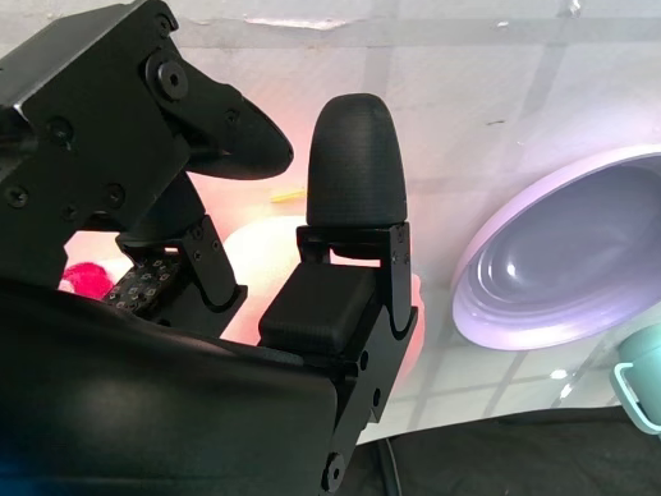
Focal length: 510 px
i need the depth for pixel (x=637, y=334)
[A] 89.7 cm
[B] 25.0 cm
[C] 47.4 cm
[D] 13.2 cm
[C]
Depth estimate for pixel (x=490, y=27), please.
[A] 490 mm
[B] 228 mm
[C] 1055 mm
[B]
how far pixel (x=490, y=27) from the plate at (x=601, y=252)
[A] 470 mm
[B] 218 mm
[B]
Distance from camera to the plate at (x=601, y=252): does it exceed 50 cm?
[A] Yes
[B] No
[B]
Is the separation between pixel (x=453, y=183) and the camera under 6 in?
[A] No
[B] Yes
[A]
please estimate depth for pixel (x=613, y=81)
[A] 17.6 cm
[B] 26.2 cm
[B]
